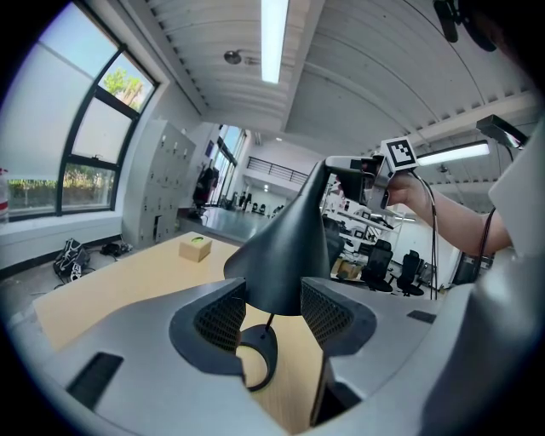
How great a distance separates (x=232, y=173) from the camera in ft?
15.660

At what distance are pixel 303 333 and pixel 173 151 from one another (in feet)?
8.060

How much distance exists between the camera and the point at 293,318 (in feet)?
1.335

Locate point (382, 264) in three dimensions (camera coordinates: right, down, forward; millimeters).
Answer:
(2042, 900, 1897)

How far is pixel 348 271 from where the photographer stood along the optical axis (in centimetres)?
229.0

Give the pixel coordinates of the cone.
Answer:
(285,251)

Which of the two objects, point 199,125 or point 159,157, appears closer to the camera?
point 159,157

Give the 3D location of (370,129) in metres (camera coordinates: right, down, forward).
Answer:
(1.649, -1.491, 1.615)

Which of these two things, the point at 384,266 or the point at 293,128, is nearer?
the point at 384,266

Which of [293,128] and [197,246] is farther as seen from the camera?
[293,128]

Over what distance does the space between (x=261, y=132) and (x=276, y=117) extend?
18.12 inches

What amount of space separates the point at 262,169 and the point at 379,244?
4.397 meters

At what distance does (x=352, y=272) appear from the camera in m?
2.268

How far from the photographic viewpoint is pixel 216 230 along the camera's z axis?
8.962 feet

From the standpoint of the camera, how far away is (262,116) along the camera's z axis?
226.8cm

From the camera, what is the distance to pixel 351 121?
1.663 meters

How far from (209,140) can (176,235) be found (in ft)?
8.894

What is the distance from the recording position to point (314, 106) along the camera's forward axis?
5.426 ft
